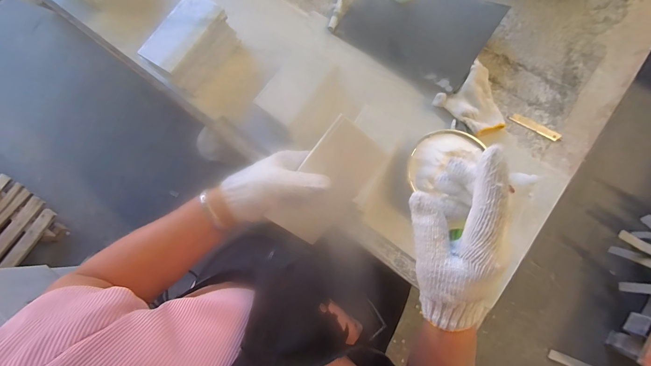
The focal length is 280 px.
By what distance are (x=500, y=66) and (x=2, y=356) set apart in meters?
0.765

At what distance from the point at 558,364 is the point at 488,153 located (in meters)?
1.275

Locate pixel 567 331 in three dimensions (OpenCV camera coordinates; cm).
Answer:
(103.3, 63.4, 118.1)

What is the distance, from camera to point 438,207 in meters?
0.226

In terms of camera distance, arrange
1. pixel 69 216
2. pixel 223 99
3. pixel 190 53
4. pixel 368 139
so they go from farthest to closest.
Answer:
1. pixel 69 216
2. pixel 223 99
3. pixel 190 53
4. pixel 368 139

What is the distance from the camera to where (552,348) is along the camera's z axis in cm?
118.6

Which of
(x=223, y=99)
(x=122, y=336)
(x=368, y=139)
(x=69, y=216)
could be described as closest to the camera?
(x=122, y=336)

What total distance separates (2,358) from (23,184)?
161.9cm

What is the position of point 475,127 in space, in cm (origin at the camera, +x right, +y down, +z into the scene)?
(27.3, -10.1, 50.3)

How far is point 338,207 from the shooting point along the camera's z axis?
0.343m

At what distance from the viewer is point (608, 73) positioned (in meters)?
0.573

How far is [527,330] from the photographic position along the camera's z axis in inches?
45.60

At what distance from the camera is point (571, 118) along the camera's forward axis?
0.552 meters

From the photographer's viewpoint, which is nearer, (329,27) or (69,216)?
(329,27)

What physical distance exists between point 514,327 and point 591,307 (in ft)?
1.099

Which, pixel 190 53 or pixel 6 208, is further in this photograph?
pixel 6 208

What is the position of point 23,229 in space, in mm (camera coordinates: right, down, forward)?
(-1307, 203, 1198)

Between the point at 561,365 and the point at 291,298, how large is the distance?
1.514 m

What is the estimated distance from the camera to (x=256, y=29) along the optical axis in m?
0.608

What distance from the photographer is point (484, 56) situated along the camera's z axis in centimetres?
57.8

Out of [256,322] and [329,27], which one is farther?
[329,27]

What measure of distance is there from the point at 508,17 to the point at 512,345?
1.253 m

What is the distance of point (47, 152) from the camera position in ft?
4.497
